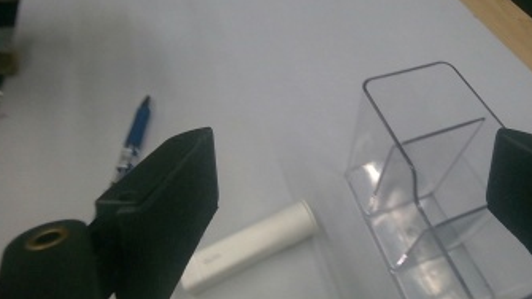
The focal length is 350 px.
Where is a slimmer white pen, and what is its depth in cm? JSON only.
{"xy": [289, 226], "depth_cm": 22.5}
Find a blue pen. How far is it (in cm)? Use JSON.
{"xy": [135, 135], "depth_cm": 27.8}
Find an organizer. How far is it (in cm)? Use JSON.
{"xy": [408, 199], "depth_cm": 17.9}
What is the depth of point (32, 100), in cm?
30.5
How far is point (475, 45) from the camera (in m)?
0.39
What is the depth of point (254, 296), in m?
0.22
